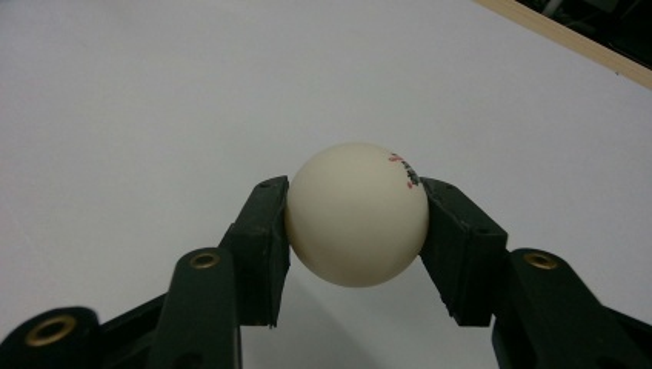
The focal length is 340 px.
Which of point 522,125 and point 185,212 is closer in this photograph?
point 185,212

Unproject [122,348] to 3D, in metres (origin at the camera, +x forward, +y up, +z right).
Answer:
(0.061, -0.030, -0.038)

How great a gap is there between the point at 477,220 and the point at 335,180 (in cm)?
3.2

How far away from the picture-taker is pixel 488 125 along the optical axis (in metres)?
0.222

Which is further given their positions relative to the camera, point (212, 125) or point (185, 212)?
point (212, 125)

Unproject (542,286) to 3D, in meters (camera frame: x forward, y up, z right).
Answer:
(0.059, -0.018, 0.039)

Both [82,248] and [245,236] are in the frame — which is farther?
[82,248]

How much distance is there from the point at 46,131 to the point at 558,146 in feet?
1.005

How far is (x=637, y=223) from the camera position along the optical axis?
19.0 cm

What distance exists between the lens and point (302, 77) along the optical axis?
227 mm

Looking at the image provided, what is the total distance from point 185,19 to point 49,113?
0.116m

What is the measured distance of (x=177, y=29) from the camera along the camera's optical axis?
0.791 feet

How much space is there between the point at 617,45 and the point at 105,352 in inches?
42.13

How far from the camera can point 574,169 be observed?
208mm

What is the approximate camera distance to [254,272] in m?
0.071

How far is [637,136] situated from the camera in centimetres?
23.2

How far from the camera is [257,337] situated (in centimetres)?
13.6

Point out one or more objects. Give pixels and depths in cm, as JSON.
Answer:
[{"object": "white ping-pong ball", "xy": [354, 212], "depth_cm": 7.4}]
